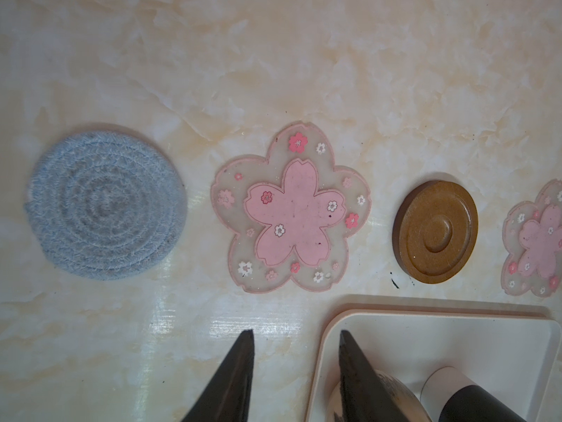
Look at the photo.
which of point (447, 143) and point (200, 138) does the camera see from farther away
Point (447, 143)
From point (200, 138), how far is point (498, 395), in centimeters?
50.9 cm
How much is the distance from point (341, 177) to point (142, 42), in centimeters?
19.2 cm
What's the z-distance of point (288, 240) from the camera, in centimeters?
22.8 cm
i need the depth for point (324, 382)
Measure in centimeters.
26.0 cm
How far off is point (447, 143) from point (324, 382), in centimeters?
28.1 cm
Is distance camera to point (498, 395) smaller than 17 cm?
No
